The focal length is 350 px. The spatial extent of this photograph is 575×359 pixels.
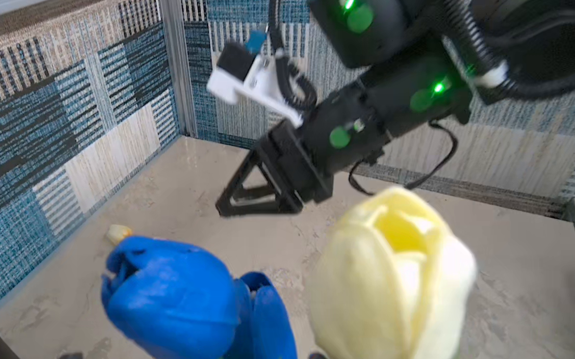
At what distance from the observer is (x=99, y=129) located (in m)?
0.614

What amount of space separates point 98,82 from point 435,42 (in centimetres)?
55.3

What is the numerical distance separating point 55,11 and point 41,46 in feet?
0.192

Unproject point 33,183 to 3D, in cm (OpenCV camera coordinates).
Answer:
(-42.0, 0.6, 49.6)

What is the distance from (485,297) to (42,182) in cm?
66.9

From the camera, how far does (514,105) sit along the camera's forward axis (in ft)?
2.144

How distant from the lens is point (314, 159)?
0.305m

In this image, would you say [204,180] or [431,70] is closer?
[431,70]

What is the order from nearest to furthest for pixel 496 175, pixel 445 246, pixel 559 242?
pixel 445 246, pixel 559 242, pixel 496 175

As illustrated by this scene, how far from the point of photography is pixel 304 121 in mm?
310

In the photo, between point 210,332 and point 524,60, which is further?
point 524,60

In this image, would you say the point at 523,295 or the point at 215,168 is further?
the point at 215,168

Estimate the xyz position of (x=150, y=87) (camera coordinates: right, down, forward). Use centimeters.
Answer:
(-30.6, -19.6, 73.1)

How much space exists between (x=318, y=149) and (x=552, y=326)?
39.6cm

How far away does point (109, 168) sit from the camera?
2.148 feet

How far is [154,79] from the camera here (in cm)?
73.7

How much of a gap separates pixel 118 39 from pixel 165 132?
244 millimetres

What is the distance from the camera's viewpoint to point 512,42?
9.67 inches

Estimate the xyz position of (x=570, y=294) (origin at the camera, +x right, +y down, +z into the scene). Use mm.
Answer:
(336, 134, 557)

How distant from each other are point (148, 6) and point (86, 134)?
11.30 inches

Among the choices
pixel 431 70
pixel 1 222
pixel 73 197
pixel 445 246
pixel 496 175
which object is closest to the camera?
pixel 445 246

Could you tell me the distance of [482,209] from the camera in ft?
2.221

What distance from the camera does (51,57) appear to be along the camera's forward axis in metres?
0.485
